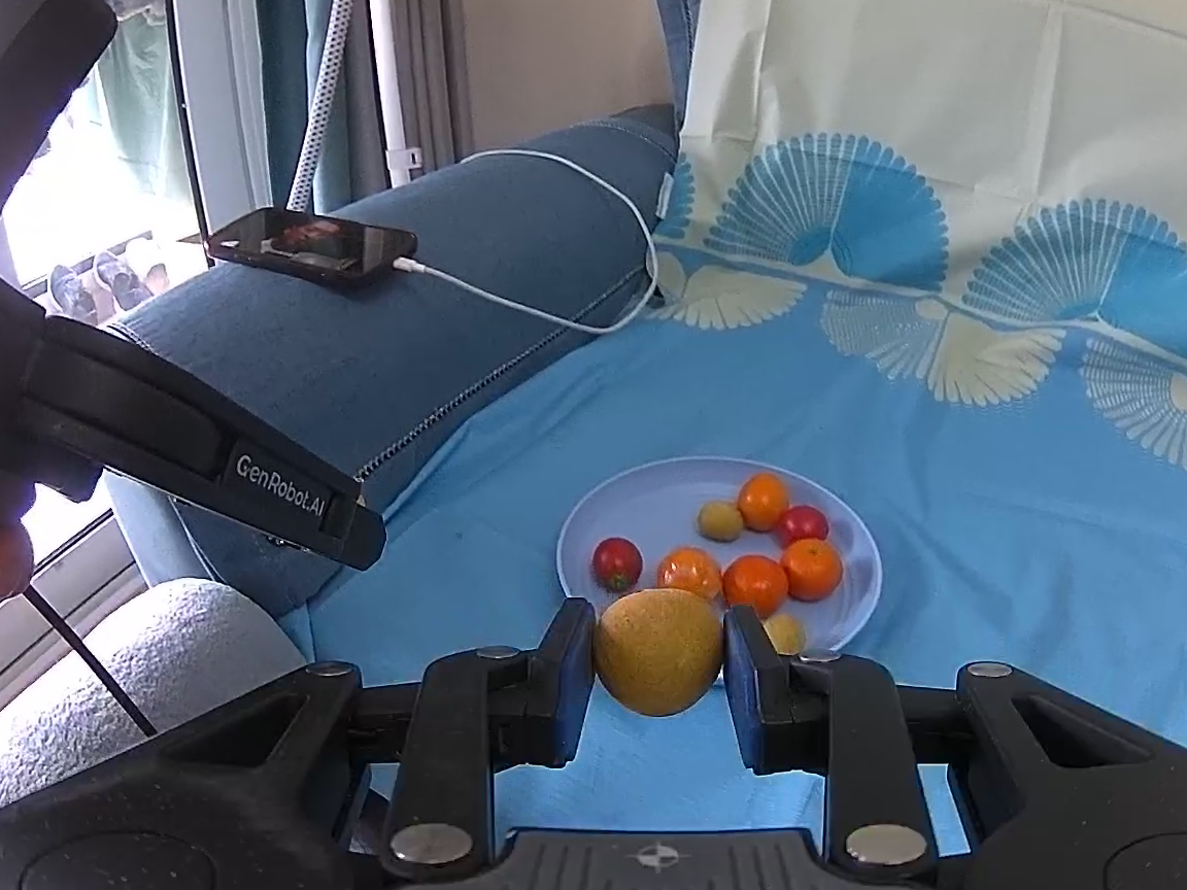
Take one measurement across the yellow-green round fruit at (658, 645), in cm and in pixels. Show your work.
Physical size: about 2.2 cm
Edge pixels: (658, 589), (658, 715)
Apparent size = 715 - 589 = 126 px
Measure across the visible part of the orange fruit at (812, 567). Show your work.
Physical size: about 3.7 cm
Edge pixels: (805, 539), (820, 599)
Apparent size = sqrt((820 - 805)^2 + (599 - 539)^2) = 62 px
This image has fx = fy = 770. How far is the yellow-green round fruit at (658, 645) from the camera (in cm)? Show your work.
Depth = focal length * physical size / apparent size = 770 * 2.2 / 126 = 13.4 cm
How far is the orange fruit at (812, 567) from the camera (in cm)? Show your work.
Depth = focal length * physical size / apparent size = 770 * 3.7 / 62 = 46.0 cm
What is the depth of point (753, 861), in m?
0.06
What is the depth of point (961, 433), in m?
0.61
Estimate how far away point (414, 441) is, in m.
0.54
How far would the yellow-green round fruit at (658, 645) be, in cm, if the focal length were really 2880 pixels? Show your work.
Depth = focal length * physical size / apparent size = 2880 * 2.2 / 126 = 50.3 cm
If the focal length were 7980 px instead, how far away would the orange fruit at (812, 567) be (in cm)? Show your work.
Depth = focal length * physical size / apparent size = 7980 * 3.7 / 62 = 476.2 cm
